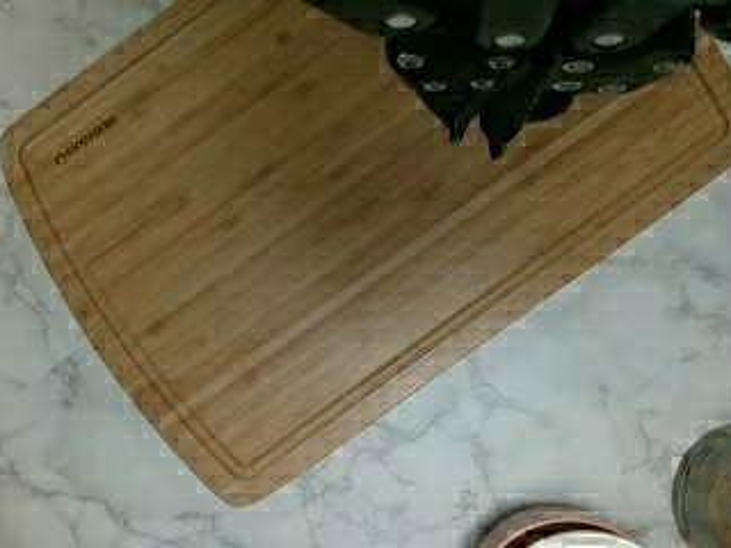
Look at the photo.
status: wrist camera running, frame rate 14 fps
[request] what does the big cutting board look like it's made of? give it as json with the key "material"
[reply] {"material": "wood"}
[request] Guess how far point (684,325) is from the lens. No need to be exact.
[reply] About 0.45 meters.
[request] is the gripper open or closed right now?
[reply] looks closed, or nearly so
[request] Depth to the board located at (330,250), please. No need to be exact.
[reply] About 0.45 meters.
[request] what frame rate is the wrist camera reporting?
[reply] 14 fps
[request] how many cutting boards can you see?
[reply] there is one cutting board.
